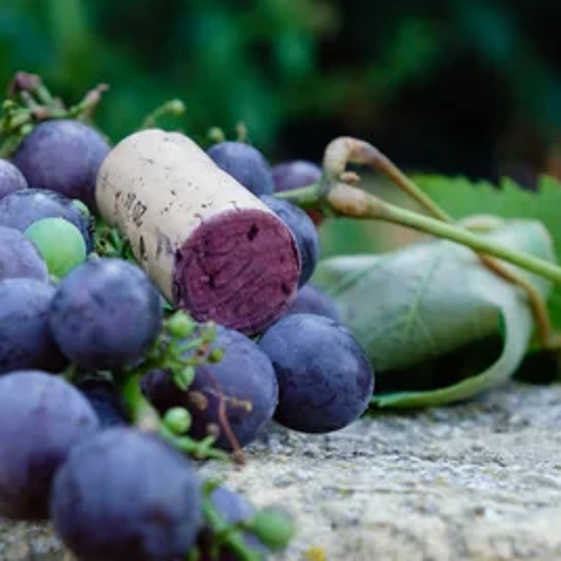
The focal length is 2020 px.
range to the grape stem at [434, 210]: 38 cm
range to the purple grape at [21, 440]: 29 cm
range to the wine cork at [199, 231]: 33 cm
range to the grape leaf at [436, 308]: 39 cm
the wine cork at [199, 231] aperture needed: 2 cm
